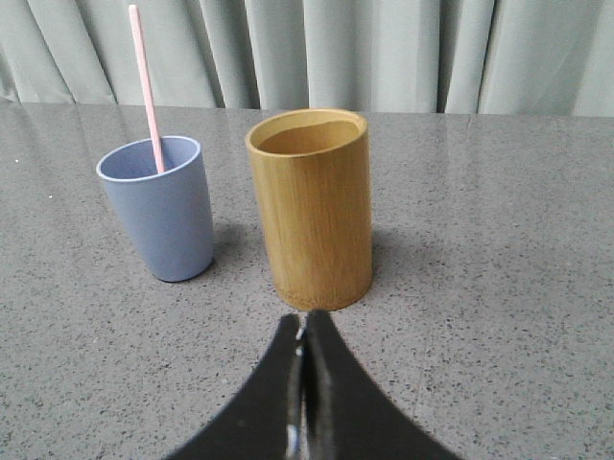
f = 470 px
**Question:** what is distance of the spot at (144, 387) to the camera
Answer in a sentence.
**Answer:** That's 0.311 metres.

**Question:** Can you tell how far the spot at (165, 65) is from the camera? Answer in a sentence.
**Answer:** I'd say 0.764 metres.

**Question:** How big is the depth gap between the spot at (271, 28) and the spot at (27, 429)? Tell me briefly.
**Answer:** 0.404 metres, approximately.

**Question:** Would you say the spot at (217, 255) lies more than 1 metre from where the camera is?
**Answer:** No.

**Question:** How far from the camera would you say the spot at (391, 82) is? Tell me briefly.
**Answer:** Somewhere near 0.666 metres.

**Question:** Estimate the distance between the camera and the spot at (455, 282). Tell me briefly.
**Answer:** Around 0.363 metres.

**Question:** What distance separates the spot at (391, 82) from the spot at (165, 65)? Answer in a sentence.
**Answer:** It comes to 0.364 metres.

